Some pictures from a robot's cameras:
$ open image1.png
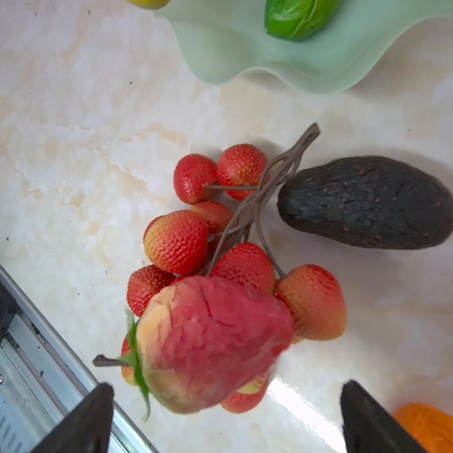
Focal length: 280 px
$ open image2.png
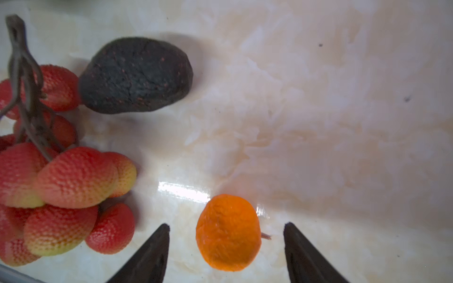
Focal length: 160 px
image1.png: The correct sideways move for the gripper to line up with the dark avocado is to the right.
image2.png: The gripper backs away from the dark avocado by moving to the right.
